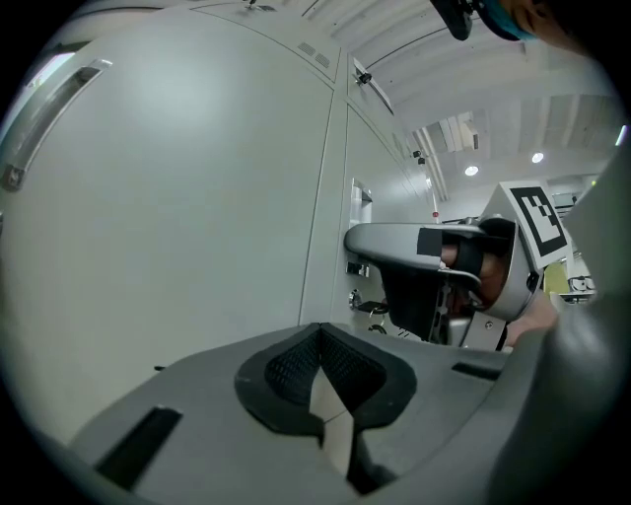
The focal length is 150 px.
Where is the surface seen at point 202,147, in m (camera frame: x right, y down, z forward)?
(-0.064, -0.059, 0.062)

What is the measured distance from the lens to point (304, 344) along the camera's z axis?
83 millimetres

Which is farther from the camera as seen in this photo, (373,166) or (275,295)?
(373,166)

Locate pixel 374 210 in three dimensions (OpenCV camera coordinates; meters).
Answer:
(0.072, -0.051, 0.177)

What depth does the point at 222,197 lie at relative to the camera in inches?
2.77

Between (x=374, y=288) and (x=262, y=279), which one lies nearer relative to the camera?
(x=262, y=279)

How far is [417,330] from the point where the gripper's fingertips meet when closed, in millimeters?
90

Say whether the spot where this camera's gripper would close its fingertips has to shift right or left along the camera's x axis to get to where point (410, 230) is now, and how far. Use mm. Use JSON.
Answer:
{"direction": "right", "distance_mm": 56}

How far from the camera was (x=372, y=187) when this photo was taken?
180mm

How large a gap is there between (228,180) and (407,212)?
317 mm

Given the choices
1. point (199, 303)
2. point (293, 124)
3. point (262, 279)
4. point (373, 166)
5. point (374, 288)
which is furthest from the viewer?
point (373, 166)

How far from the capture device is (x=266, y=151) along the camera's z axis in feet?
0.289

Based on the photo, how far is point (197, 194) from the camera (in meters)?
0.062

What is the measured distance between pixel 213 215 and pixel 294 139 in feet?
0.290

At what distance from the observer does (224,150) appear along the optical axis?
0.230 ft

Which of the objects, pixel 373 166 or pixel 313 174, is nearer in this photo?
pixel 313 174

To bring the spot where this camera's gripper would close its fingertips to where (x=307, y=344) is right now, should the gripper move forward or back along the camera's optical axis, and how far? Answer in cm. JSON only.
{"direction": "back", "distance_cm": 2.5}

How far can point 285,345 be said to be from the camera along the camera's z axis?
0.243ft

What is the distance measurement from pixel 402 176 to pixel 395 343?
1.136 ft

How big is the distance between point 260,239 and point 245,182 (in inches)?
1.39

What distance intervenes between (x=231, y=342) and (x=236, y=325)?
0.033 ft

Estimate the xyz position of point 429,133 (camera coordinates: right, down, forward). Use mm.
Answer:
(3442, -3606, 3170)

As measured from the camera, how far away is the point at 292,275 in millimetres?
97

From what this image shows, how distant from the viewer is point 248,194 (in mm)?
80

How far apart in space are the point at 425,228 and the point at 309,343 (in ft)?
0.353

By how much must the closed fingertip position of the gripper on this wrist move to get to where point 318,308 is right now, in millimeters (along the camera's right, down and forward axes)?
(-6, -10, -1)

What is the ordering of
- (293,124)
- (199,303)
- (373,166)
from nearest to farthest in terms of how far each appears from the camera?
(199,303)
(293,124)
(373,166)
